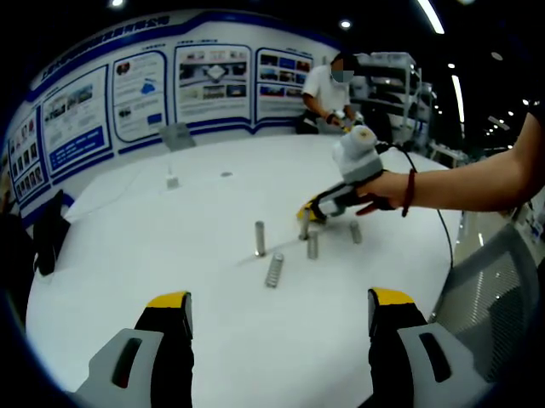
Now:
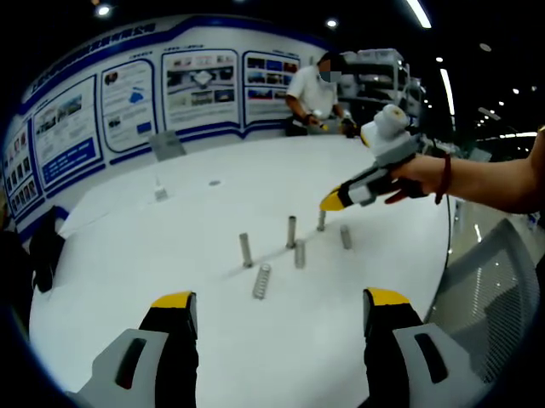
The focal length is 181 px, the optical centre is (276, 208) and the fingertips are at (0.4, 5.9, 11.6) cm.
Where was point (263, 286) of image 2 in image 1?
[276, 275]
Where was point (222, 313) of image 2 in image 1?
[233, 301]
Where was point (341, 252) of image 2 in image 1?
[352, 247]
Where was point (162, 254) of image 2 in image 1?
[171, 242]
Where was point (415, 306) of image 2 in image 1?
[419, 306]
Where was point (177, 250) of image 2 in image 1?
[188, 238]
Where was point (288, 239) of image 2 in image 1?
[301, 230]
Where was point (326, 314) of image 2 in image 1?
[335, 308]
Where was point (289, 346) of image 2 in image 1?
[300, 337]
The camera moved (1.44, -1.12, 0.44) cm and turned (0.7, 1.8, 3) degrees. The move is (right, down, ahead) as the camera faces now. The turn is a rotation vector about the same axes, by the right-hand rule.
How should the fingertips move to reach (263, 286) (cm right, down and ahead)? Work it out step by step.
Match in image 1: (276, 275)
Lens distortion: too large to triangulate
Depth by eye ≈ 22.7 cm
Right of the camera ≈ -1.7 cm
Down from the camera ≈ 10.6 cm
From the fingertips = (right, down, depth) - fingertips = (-1.7, 10.6, 22.7) - (0.4, 5.9, 11.6) = (-2.1, 4.7, 11.1) cm
Between the fingers? no
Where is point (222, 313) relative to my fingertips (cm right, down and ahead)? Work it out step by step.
Match in image 1: (233, 301)
Lens distortion: too large to triangulate
Depth by eye ≈ 19.1 cm
Right of the camera ≈ -6.7 cm
Down from the camera ≈ 13.1 cm
From the fingertips = (right, down, depth) - fingertips = (-6.7, 13.1, 19.1) - (0.4, 5.9, 11.6) = (-7.1, 7.2, 7.5) cm
Between the fingers? no
